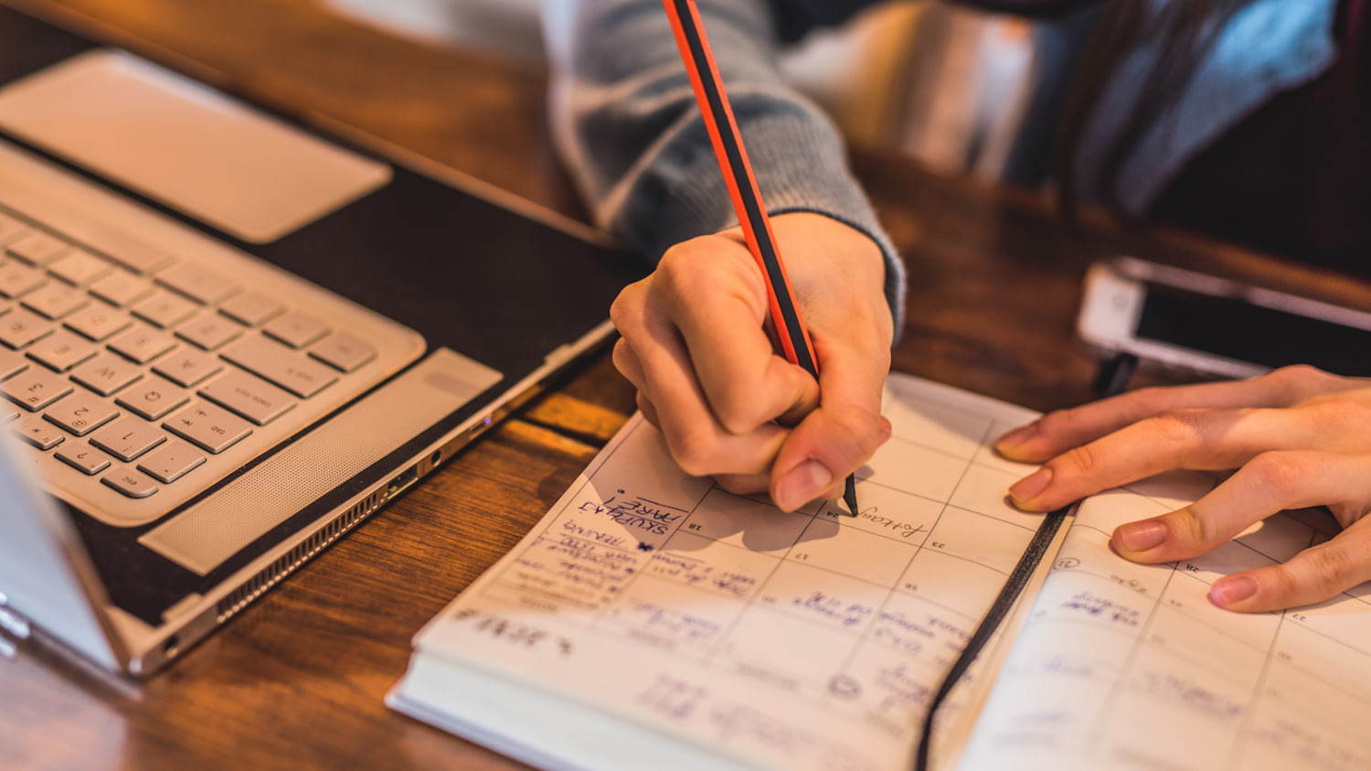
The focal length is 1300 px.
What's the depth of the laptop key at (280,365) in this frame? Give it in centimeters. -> 36.4 cm.
